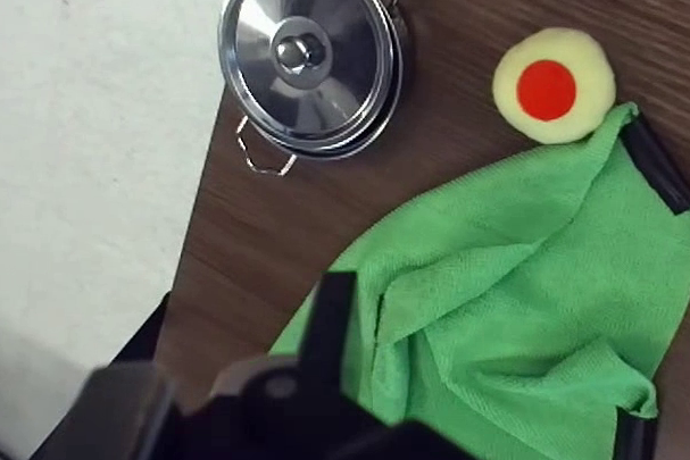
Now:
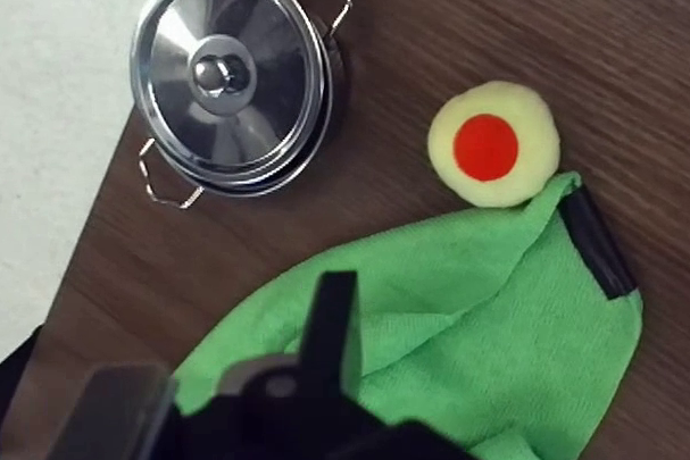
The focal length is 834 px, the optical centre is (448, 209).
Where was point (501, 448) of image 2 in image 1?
[590, 358]
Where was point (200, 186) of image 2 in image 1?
[293, 154]
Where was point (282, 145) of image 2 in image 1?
[362, 109]
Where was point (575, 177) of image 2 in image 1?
[632, 107]
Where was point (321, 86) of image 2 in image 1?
[390, 52]
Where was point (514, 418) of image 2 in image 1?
[599, 330]
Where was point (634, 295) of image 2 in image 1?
out of view
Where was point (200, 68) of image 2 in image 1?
[281, 49]
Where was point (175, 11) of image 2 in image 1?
[253, 0]
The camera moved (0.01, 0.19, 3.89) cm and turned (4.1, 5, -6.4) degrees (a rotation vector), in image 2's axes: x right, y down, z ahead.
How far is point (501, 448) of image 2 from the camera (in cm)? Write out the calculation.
In image 1: (590, 358)
Lens distortion: small
Corrected for the turn = (590, 358) rotated by (-4.1, -5, 6.4) degrees = (497, 430)
Parallax in y = 430 - 448 = -18 px
Pixels from centre = 430 - 209 = 221 px
Depth = (focal length * move down - pixels from centre * move ahead) / parallax = (834 * 0.19 - 221 * 3.89) / (-18) = (158.46 - 859.69) / (-18) = -701.23 / (-18) = 39.0 cm
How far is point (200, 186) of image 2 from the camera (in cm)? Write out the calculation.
In image 1: (293, 154)
Lens distortion: small
Corrected for the turn = (293, 154) rotated by (-4.1, -5, 6.4) degrees = (221, 192)
Parallax in x = 221 - 200 = 21 px
Pixels from centre = 221 - 448 = -227 px
Depth = (focal length * move right - pixels from centre * move ahead) / parallax = (834 * 0.01 - (-227) * 3.89) / 21 = (8.34 - (-883.03)) / 21 = 891.37 / 21 = 42.4 cm
